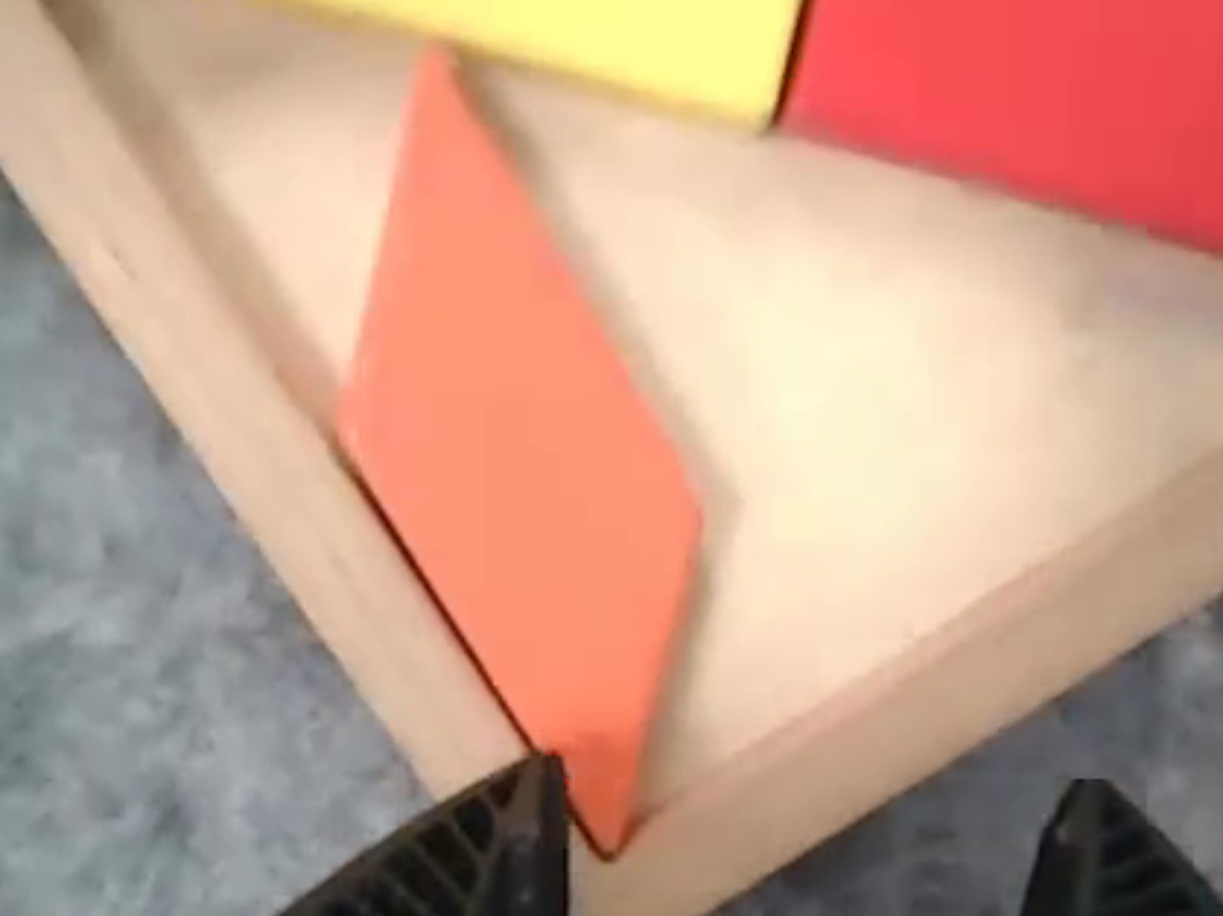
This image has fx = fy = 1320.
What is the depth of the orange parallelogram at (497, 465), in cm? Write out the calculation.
Real size ≈ 2.7 cm
Opposite edges: (391, 527), (638, 384)
Size in the image = sqrt((638 - 391)^2 + (527 - 384)^2) = 285 px
Distance = focal length * real size / size in the image = 1320 * 2.7 / 285 = 12.5 cm
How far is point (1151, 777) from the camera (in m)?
0.145
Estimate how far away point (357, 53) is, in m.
0.125
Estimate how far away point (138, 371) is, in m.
0.128
